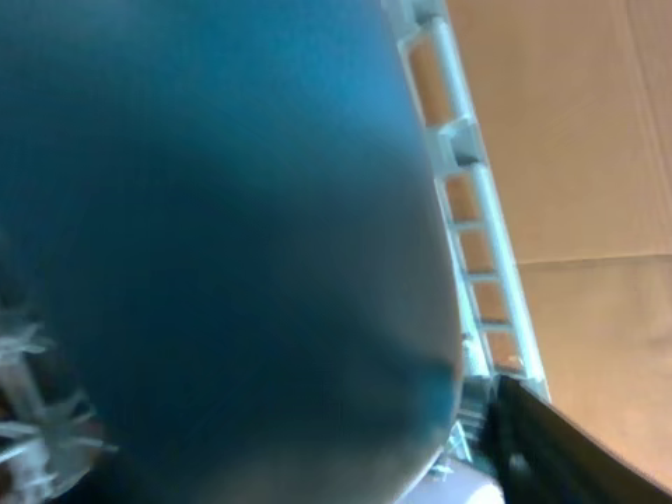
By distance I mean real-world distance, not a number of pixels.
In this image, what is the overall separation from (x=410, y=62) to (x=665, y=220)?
0.720 ft

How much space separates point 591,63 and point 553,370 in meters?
0.287

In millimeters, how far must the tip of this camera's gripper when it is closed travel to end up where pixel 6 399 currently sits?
188

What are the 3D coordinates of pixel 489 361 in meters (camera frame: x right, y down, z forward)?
(0.119, 0.085, 0.347)

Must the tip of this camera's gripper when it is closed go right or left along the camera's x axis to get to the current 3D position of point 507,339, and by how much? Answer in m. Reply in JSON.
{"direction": "right", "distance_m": 0.123}

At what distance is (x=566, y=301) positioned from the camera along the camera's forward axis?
1.343ft

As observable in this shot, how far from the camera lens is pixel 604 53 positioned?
1.015 feet

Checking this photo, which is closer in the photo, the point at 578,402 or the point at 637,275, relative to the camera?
the point at 637,275

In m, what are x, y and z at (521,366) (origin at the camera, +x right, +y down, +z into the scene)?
(0.135, 0.083, 0.325)

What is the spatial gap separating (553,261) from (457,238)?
0.134 metres

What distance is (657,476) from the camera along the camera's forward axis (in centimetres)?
40.9

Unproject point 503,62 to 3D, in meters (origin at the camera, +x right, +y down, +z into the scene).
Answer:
(0.137, -0.155, 0.364)

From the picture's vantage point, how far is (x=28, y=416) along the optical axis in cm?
20.9

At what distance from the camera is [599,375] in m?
0.413

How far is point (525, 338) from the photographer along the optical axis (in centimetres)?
31.3

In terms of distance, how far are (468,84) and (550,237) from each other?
6.02 inches

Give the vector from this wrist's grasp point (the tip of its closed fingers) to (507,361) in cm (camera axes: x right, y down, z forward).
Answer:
(12.6, 4.9, 24.4)

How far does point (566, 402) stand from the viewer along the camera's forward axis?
450mm

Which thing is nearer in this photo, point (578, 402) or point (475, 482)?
point (475, 482)

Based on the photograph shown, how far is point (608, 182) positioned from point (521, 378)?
0.165 m

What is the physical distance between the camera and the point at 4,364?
0.676 ft

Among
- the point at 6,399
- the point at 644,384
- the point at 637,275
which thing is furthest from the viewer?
the point at 644,384

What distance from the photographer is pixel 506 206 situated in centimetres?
41.4

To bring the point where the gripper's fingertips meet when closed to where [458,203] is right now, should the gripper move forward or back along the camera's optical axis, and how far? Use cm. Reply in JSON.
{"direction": "forward", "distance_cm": 22.1}

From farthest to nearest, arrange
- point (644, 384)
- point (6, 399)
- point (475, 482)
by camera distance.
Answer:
point (644, 384) → point (475, 482) → point (6, 399)

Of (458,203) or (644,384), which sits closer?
(458,203)

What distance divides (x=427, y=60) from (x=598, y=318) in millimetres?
271
